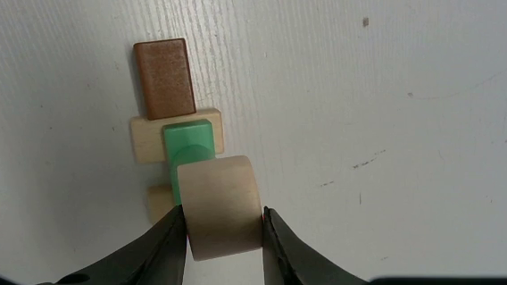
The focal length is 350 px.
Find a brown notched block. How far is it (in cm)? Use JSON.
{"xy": [163, 59], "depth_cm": 20.2}
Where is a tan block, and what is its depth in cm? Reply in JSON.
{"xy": [147, 142], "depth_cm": 22.7}
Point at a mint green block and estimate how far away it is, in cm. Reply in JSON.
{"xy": [189, 140], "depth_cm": 22.1}
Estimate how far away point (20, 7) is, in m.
0.20
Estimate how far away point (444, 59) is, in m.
0.29
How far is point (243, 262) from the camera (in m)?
0.29
